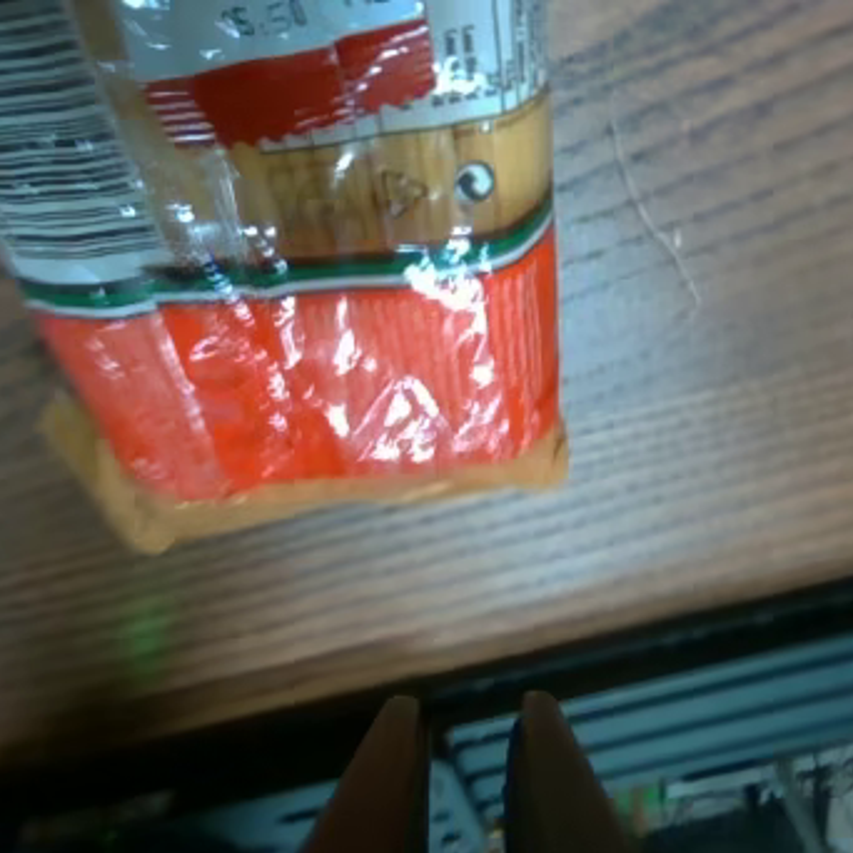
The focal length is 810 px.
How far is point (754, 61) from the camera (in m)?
0.130
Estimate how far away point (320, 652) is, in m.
0.226
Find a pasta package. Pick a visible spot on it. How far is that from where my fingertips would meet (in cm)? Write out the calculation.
Where the fingertips would meet: at (448, 738), depth ≈ 9.5 cm
Pasta package: at (258, 165), depth ≈ 10.7 cm
Forward = object depth − fingertip depth = 10.7 − 9.5 = 1.2 cm
Right of the fingertips ≈ -2.5 cm
Down from the fingertips ≈ -7.1 cm
Straight-line distance = √(forward² + right² + down²) = √(1.2² + (-2.5)² + (-7.1)²) = 7.6 cm
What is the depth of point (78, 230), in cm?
11.3
